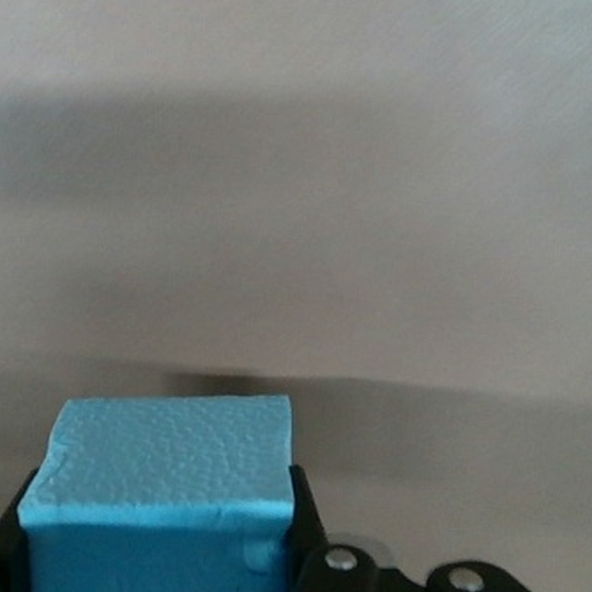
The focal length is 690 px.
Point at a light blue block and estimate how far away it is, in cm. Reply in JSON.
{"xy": [159, 500], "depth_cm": 12.1}
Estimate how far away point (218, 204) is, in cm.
18.8
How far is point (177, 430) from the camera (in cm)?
14.4
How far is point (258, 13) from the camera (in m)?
0.174
